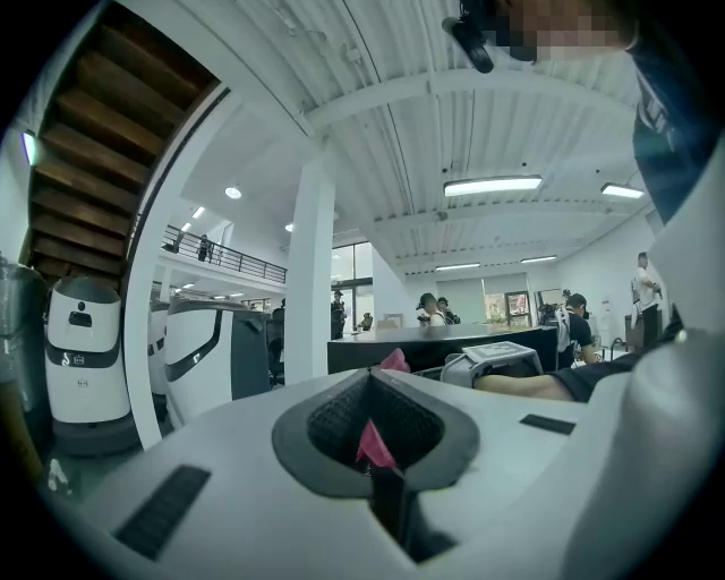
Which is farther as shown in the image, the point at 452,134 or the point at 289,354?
the point at 452,134

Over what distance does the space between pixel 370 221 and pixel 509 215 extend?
2276mm

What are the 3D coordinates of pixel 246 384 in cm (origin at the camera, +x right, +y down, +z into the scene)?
(-81.0, 67.2, 91.4)

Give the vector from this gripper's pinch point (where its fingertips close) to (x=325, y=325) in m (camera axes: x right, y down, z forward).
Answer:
(-0.292, 0.227, 1.029)

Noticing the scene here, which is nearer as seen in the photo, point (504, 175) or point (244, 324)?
point (244, 324)

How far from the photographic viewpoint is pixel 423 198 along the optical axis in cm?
227.9

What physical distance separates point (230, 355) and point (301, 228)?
100.6 centimetres

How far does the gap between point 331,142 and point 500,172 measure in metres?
2.06

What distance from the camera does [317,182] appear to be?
1.24 m

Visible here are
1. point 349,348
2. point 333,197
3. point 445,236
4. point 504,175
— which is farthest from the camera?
point 445,236

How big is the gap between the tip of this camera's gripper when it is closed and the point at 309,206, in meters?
1.36

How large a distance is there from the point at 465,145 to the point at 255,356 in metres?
2.70

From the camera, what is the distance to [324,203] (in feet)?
4.14

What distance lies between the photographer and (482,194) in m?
2.06

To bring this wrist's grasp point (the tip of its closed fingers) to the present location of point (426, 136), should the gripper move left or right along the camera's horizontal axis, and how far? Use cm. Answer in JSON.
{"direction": "right", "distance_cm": 57.8}

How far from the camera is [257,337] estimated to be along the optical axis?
107.7 centimetres

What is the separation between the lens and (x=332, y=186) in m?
1.40

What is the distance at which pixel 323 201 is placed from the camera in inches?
49.06

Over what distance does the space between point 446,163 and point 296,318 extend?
220.9cm

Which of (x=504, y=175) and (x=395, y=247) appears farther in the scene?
(x=395, y=247)

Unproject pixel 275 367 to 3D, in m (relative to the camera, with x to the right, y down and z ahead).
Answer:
(-1.148, 1.044, 1.885)

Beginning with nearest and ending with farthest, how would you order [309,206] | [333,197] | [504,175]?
1. [309,206]
2. [333,197]
3. [504,175]

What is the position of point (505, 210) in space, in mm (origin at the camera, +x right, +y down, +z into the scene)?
(2215, -1197, 2162)

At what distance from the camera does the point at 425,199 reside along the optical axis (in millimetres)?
2293

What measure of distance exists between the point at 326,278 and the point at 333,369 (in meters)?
0.99

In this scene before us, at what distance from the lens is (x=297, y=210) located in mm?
1265

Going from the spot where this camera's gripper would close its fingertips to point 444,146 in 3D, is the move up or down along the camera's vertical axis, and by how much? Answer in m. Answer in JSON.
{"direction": "up", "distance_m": 1.505}
